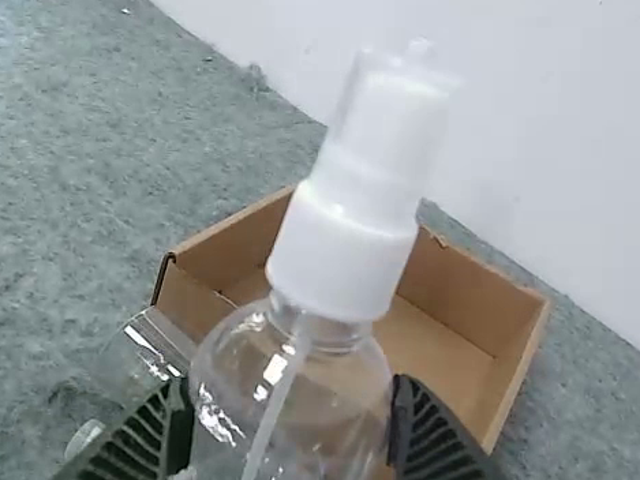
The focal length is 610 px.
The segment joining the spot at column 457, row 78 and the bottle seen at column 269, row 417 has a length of 39 centimetres.
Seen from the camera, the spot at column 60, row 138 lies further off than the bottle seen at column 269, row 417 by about 28 centimetres.
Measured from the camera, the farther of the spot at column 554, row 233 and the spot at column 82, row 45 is the spot at column 82, row 45.
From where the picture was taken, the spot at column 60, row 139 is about 39 centimetres away.
